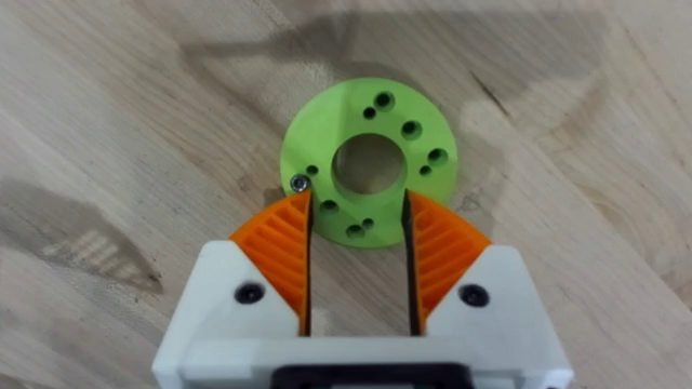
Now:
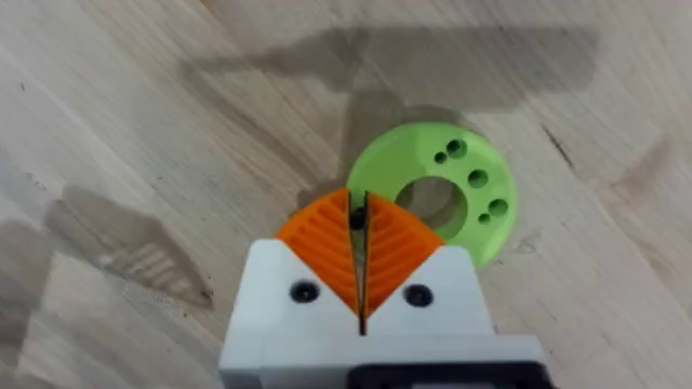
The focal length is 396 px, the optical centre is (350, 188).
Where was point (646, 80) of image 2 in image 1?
[573, 17]
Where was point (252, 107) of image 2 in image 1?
[172, 81]
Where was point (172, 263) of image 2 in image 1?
[116, 248]
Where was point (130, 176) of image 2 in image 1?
[60, 163]
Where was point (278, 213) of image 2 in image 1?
[214, 188]
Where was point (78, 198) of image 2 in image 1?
[12, 189]
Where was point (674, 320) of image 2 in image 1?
[631, 266]
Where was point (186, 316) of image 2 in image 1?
[137, 301]
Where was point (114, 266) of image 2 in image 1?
[58, 256]
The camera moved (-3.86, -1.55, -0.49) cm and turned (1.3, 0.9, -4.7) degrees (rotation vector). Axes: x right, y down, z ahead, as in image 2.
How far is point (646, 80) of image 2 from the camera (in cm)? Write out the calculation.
Match in image 1: (573, 17)
Lens distortion: small
Without the rotation = (573, 17) rotated by (-1.3, -0.9, 4.7) degrees = (576, 47)
Shift in x = 576 - 646 = -70 px
Pixels from centre = 576 - 350 = 226 px
Depth = (focal length * move right - pixels from centre * move ahead) / shift = (396 * (-3.86) - 226 * (-0.49)) / (-70) = (-1528.56 - (-110.74)) / (-70) = -1417.82 / (-70) = 20.3 cm
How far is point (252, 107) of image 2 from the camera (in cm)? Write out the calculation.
Match in image 1: (172, 81)
Lens distortion: small
Without the rotation = (172, 81) rotated by (-1.3, -0.9, 4.7) degrees = (175, 75)
Shift in x = 175 - 252 = -77 px
Pixels from centre = 175 - 350 = -175 px
Depth = (focal length * move right - pixels from centre * move ahead) / shift = (396 * (-3.86) - (-175) * (-0.49)) / (-77) = (-1528.56 - 85.75) / (-77) = -1614.31 / (-77) = 21.0 cm
